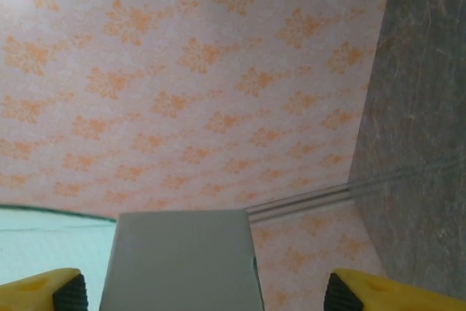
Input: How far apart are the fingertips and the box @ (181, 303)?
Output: Approx. 8 millimetres
